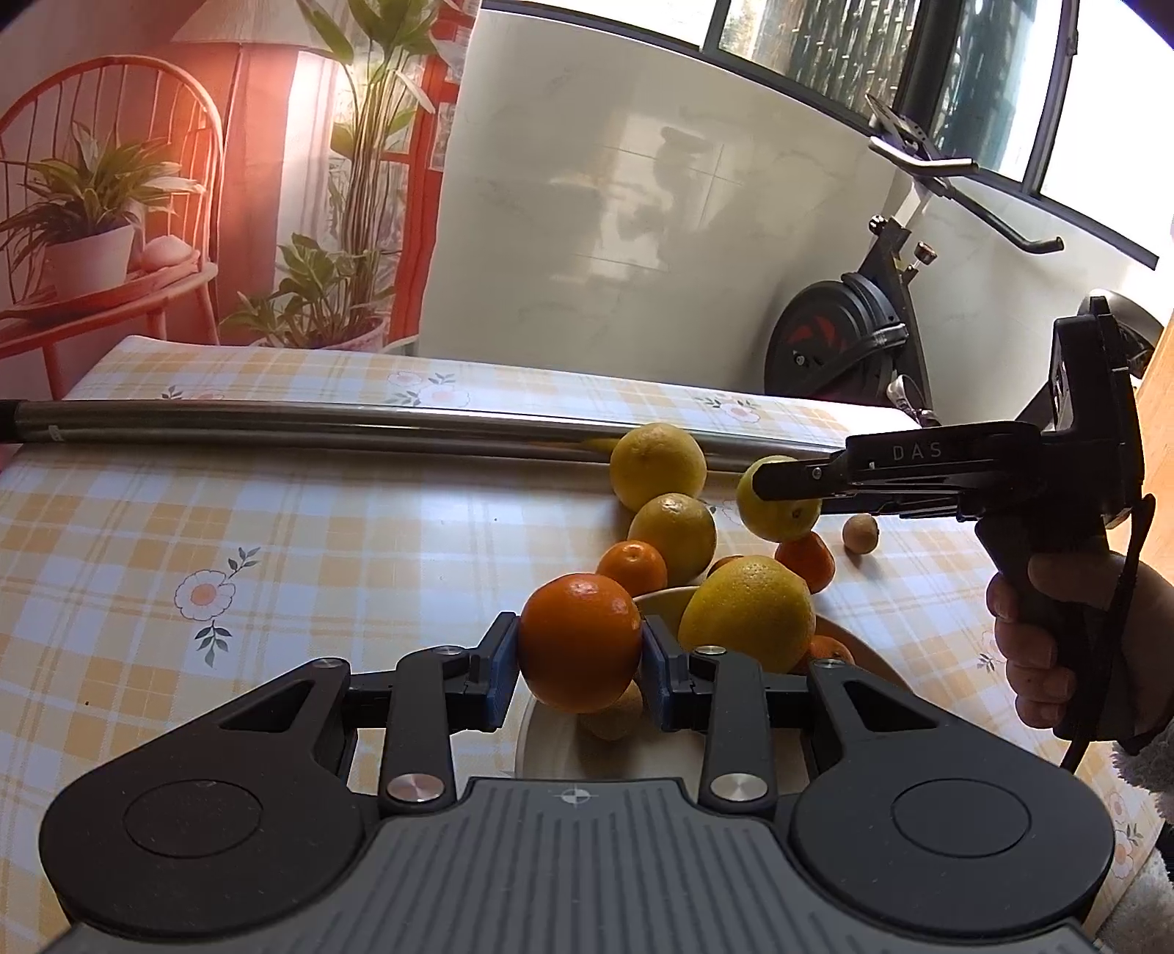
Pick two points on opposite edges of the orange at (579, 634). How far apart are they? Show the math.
Real size ≈ 3.7 cm
Edge pixels: (579, 573), (579, 713)
Size in the image = 713 - 573 = 140 px
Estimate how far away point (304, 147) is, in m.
0.669
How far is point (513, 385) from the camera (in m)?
0.436
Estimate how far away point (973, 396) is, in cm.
109.9
